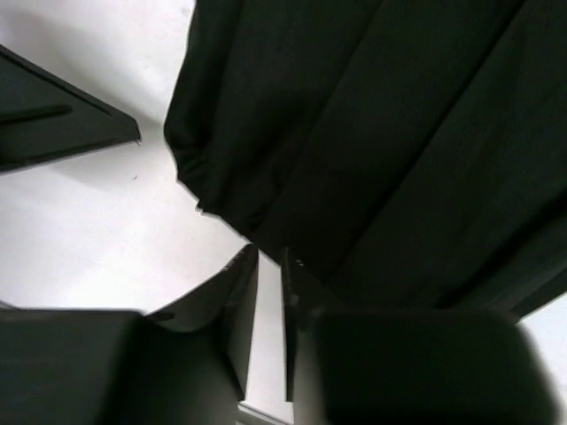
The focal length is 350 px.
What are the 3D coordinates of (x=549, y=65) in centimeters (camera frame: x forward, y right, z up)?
(16.3, 12.6, 7.2)

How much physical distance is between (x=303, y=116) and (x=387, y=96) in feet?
0.150

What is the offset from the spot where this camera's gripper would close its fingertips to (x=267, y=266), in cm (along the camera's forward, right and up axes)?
(11.0, -0.6, -2.0)

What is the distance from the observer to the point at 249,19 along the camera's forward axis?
0.581ft

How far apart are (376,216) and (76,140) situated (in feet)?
0.585

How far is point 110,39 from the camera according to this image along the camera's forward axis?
0.714 feet

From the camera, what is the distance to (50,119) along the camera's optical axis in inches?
7.41

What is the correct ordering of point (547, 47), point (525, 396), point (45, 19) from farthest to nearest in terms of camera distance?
point (45, 19) > point (547, 47) > point (525, 396)

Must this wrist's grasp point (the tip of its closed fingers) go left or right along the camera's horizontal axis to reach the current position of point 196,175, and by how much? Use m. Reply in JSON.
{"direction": "left", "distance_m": 0.053}

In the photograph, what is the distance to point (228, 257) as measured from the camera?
26.4 cm

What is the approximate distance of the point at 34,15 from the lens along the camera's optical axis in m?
0.219

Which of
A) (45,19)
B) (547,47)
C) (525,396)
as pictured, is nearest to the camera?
(525,396)

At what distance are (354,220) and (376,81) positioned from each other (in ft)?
0.266

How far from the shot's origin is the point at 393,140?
0.618 feet

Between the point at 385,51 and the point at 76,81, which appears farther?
the point at 76,81

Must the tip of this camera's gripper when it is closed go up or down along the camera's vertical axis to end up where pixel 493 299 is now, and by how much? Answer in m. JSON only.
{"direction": "down", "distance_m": 0.034}

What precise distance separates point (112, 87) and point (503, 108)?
23.5cm

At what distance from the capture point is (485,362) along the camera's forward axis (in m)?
0.031

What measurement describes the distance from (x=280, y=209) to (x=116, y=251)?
0.153m

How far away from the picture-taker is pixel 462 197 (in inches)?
7.56

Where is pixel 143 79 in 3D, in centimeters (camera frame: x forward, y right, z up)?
(22.4, -9.2, 9.0)

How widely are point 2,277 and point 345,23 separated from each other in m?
0.362

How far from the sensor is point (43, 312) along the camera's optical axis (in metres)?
0.034

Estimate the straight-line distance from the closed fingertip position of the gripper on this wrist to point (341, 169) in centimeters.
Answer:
7.9

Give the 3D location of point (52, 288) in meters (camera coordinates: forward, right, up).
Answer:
(0.312, -0.210, -0.064)

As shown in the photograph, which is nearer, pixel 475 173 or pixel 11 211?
pixel 475 173

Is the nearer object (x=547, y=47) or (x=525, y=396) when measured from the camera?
(x=525, y=396)
